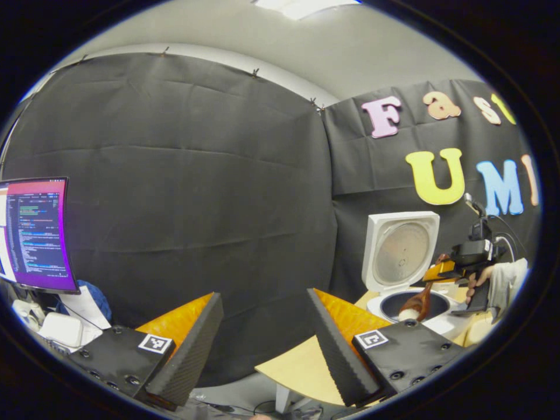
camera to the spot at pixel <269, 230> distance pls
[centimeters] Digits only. 83.8
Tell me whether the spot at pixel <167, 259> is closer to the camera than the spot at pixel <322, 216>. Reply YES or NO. YES
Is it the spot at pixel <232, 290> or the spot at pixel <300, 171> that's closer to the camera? spot at pixel <232, 290>
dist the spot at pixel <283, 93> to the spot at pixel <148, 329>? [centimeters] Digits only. 140.6
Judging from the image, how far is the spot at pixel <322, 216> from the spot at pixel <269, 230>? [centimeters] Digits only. 43.3
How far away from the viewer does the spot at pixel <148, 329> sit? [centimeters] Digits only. 6.5
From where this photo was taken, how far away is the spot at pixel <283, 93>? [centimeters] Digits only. 105.5
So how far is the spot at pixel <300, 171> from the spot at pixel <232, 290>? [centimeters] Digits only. 77.6
